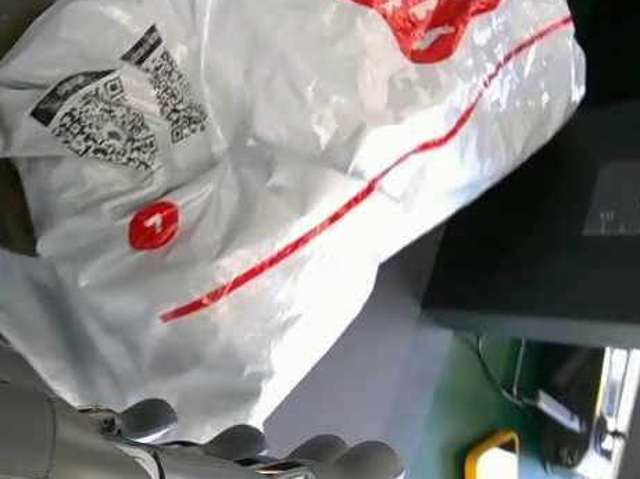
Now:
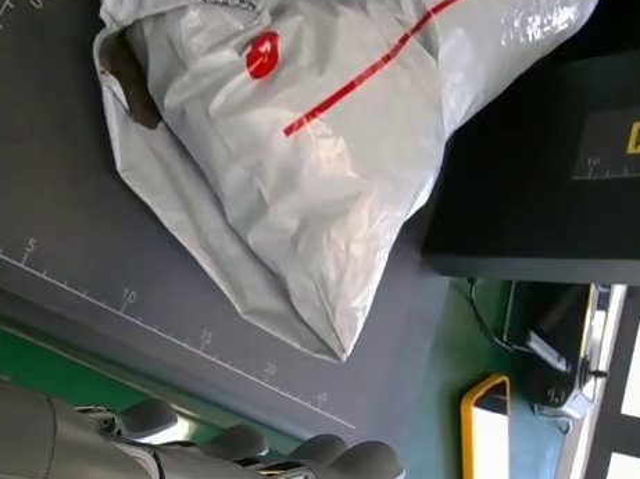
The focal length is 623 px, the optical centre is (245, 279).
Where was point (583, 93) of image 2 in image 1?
[597, 141]
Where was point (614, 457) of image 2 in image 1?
out of view
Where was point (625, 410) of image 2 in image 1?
out of view
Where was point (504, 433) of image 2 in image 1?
out of view
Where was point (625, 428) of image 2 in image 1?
out of view
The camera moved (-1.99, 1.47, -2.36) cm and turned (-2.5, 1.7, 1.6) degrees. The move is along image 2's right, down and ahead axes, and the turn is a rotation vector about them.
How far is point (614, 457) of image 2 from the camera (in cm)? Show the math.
In image 1: out of view, so can't triangulate
Depth ≈ 309.5 cm
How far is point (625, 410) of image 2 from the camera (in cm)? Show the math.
In image 1: out of view, so can't triangulate
Depth ≈ 316.6 cm
